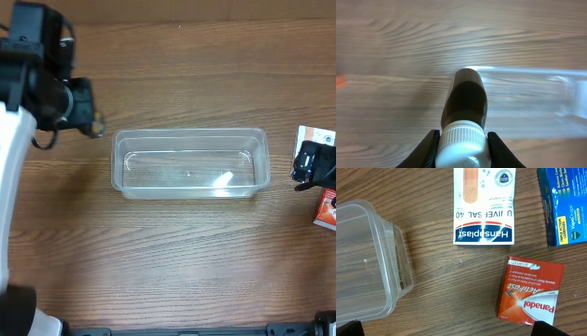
wrist image vertical delta from the gripper's centerline to the blue cardboard carton near <580, 203>	5.1 cm up.
the blue cardboard carton near <580, 203> along-axis offset from the fingertips	15.7 cm.
the blue cardboard carton near <580, 203> left/right of gripper	Right.
